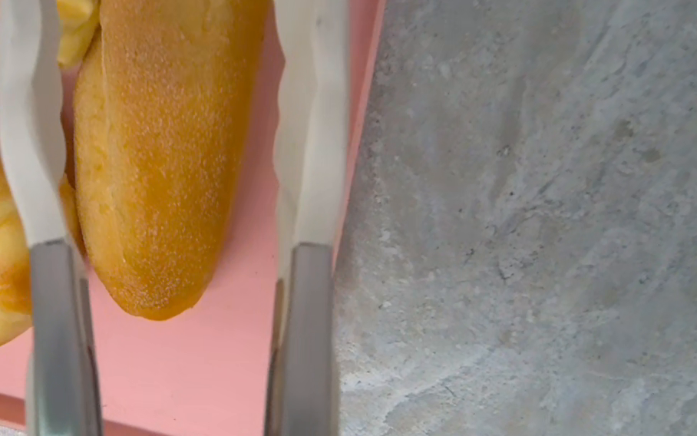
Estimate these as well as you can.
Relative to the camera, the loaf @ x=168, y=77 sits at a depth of 16.7 cm.
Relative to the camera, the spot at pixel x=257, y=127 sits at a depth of 22.2 cm.
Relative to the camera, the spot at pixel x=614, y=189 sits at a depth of 24.3 cm.
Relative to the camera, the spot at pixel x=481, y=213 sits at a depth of 23.6 cm.
